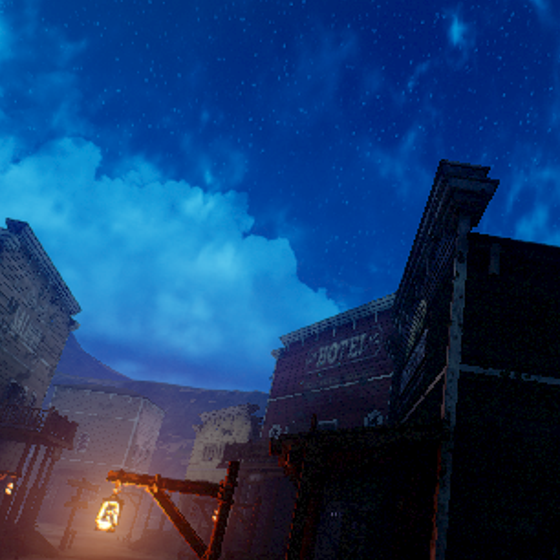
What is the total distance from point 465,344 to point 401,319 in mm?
8775

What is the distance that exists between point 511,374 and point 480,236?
85.9 inches

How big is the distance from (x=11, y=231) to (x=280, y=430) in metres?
17.0

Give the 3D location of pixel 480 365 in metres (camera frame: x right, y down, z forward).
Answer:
(3.02, 1.26, 8.38)

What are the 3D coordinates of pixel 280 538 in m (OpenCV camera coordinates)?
(0.45, 12.69, 30.56)

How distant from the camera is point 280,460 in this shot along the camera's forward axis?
10.0 meters

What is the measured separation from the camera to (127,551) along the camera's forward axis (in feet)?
122

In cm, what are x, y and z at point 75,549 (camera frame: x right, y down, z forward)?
(-995, 1383, 3441)

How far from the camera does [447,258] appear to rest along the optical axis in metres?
10.2

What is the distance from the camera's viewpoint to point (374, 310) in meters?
29.1

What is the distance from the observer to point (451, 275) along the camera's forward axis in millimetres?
9508

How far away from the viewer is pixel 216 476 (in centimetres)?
4056

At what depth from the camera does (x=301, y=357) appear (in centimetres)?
3530

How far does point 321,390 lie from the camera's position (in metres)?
31.7

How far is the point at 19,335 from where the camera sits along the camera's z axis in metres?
32.3

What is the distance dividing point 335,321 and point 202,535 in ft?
42.2
